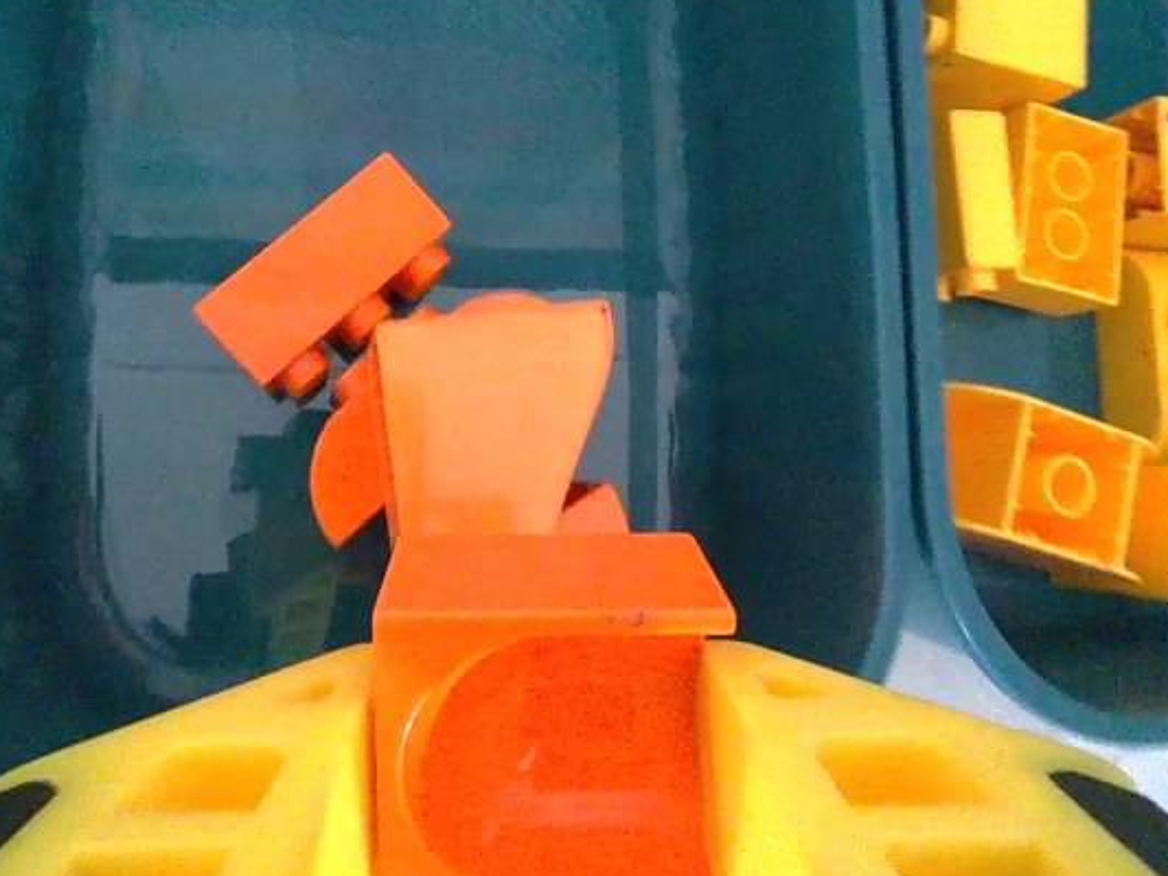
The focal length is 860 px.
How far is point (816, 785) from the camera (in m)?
0.062
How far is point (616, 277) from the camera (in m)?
0.210
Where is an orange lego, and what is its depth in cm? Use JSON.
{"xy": [321, 283], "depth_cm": 16.0}
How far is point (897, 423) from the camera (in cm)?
15.2
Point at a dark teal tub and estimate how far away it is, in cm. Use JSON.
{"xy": [136, 44], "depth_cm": 18.7}
